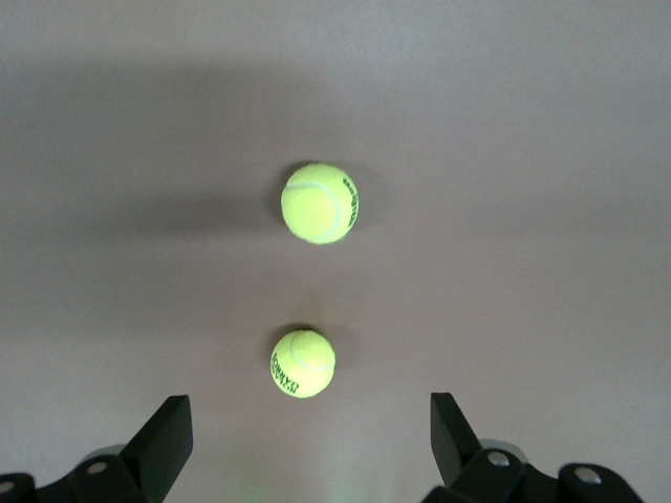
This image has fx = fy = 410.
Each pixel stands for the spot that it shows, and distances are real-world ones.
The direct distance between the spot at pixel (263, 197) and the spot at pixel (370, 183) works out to 101 mm.
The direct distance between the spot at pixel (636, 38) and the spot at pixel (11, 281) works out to 616 mm.
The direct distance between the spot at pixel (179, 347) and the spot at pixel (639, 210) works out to 509 mm.
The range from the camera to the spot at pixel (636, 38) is 343 mm.
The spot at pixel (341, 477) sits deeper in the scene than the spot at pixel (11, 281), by 169 mm.
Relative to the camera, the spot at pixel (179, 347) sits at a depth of 445 mm.
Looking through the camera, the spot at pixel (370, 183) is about 383 mm away.
